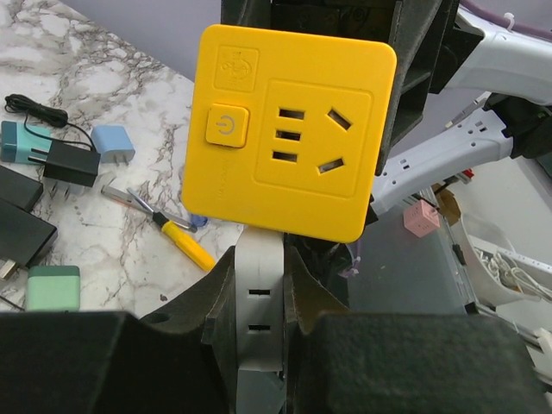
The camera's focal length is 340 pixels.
Compute the depth of pixel (454, 133) in camera coordinates.
45.5 cm
Which lies at the greater depth: pixel (206, 317) or pixel (152, 120)?
pixel (152, 120)
Not the pixel distance, the real one: how far is pixel (152, 120) from pixel (206, 317)?
53.3 cm
Estimate how far from the lens pixel (381, 14) is.
16.9 cm
Work out how far pixel (454, 133) is from pixel (35, 56).
59.8 cm
At what distance from the camera does pixel (35, 56) appear?
47.8 cm
What's the z-distance of pixel (206, 40) from the camera?
10.1 cm
